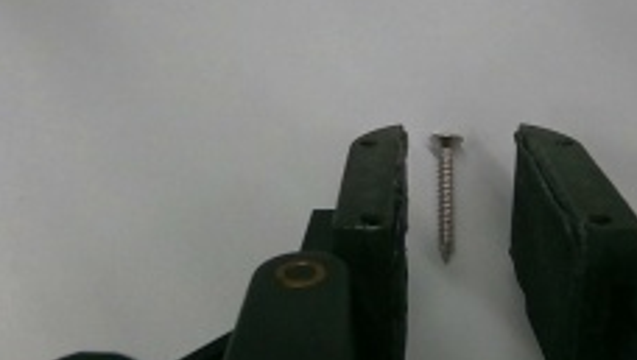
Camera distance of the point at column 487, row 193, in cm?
12.0 cm
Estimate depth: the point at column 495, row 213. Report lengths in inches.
4.6 in
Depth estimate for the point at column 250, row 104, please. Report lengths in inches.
5.4 in
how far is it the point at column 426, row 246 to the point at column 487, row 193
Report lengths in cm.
1.6 cm
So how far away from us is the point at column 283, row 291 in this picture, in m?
0.068 m
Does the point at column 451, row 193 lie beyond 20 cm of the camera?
no
